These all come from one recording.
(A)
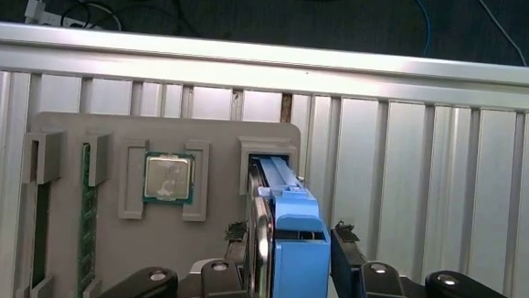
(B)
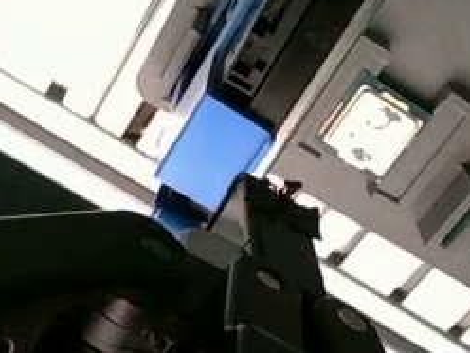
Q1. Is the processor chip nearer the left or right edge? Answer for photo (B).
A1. right

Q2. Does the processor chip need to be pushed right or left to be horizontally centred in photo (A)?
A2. right

